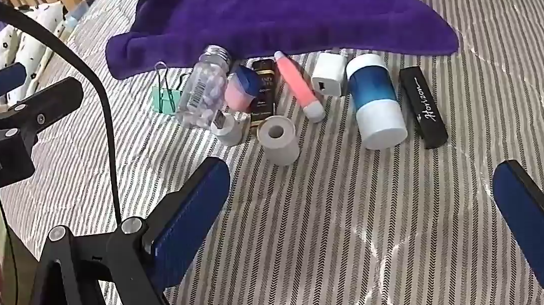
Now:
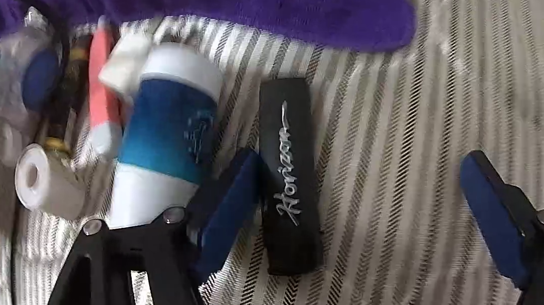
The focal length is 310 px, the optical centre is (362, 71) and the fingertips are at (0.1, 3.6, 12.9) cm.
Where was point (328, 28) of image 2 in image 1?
[419, 47]
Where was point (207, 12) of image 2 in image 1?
[339, 46]
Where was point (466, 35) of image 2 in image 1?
[481, 44]
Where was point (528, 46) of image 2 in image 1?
[513, 46]
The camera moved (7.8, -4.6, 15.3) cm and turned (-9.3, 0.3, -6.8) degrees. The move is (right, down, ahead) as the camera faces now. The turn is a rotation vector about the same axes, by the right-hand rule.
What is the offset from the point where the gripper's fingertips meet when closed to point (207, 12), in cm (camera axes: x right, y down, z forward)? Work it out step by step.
Same point in image 1: (339, 46)
Lens distortion: too large to triangulate
Depth ≈ 14.1 cm
Right of the camera ≈ -7.8 cm
Down from the camera ≈ -3.0 cm
Offset = (right, down, depth) − fingertips = (-7.8, -3.0, 14.1) − (0.1, 3.6, 12.9) = (-7.9, -6.6, 1.2) cm
Between the fingers? no
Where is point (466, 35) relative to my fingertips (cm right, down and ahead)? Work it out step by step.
Same point in image 1: (481, 44)
Lens distortion: small
Corrected for the turn = (481, 44) rotated by (9.3, -0.3, 6.8) degrees = (487, 7)
Parallax in y = 7 − 35 = -28 px
Pixels from centre = 7 − 71 = -64 px
Depth = (focal length × move down − pixels from centre × move ahead) / parallax = (310 × (-4.6) − (-64) × 15.3) / (-28) = (-1426 − (-979.2)) / (-28) = -446.8 / (-28) = 16.0 cm
Right of the camera ≈ 5.7 cm
Down from the camera ≈ -1.9 cm
Offset = (right, down, depth) − fingertips = (5.7, -1.9, 16.0) − (0.1, 3.6, 12.9) = (5.6, -5.5, 3.1) cm
Between the fingers? no
